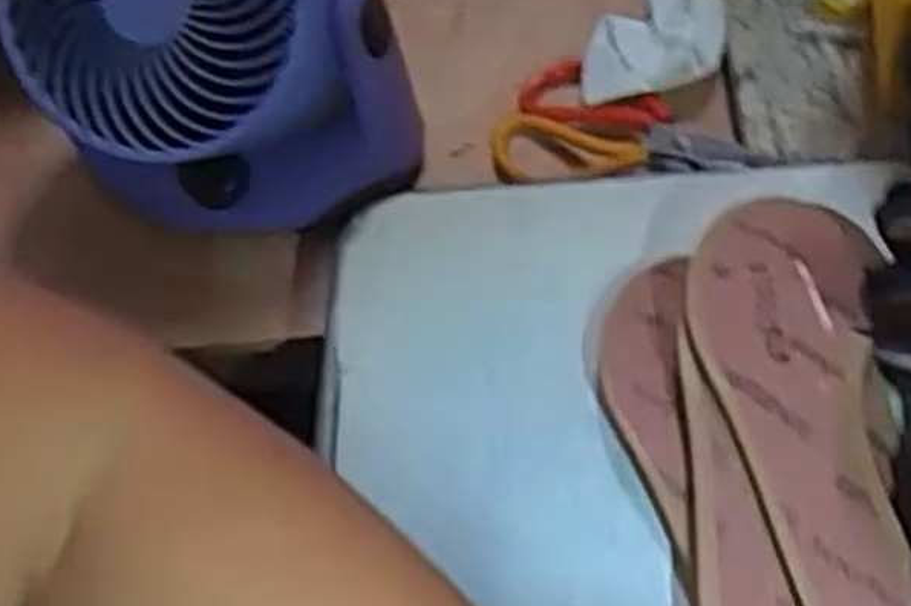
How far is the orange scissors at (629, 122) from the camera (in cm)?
74.3
